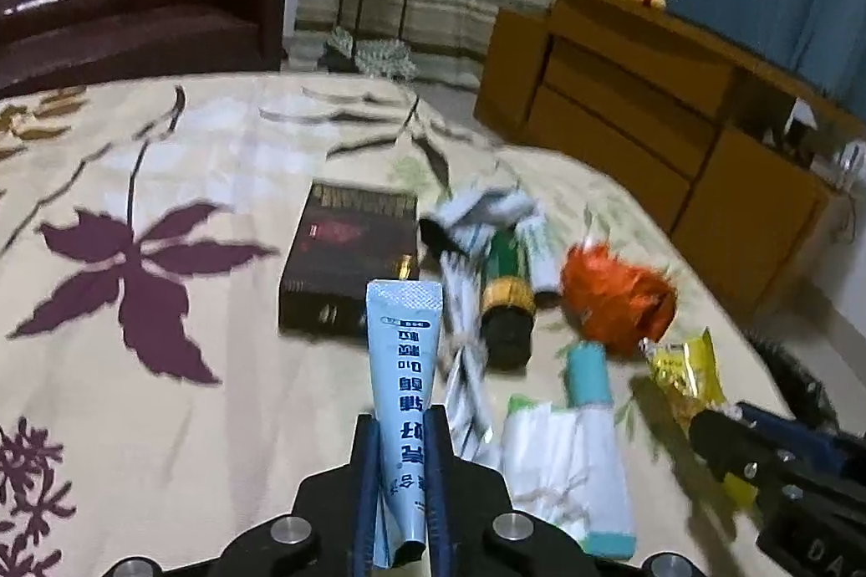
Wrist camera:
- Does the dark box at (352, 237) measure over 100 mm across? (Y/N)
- N
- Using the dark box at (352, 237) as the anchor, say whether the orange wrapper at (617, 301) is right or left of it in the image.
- right
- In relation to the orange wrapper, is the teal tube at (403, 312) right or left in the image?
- left
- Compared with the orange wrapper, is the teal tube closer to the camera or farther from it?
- closer
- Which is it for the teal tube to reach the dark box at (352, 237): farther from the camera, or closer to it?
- farther
